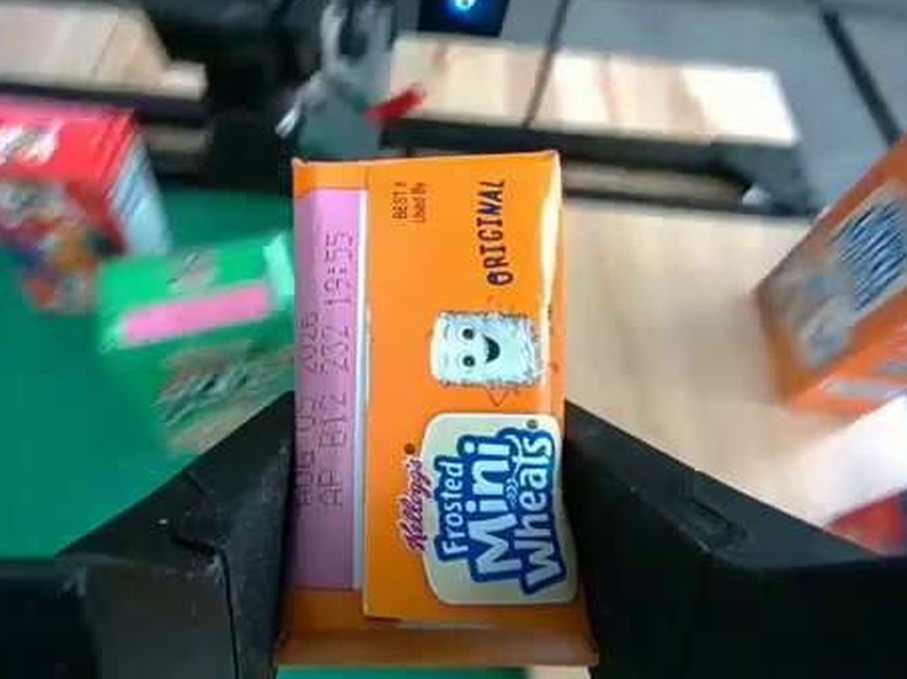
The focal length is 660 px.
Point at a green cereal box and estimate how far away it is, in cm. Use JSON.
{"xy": [195, 305], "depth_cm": 24.0}
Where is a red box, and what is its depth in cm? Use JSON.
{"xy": [43, 167], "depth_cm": 27.9}
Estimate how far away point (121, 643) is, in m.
0.042
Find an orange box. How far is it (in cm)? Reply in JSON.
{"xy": [887, 295], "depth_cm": 25.8}
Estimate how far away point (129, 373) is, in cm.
24.9
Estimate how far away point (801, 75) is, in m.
1.859
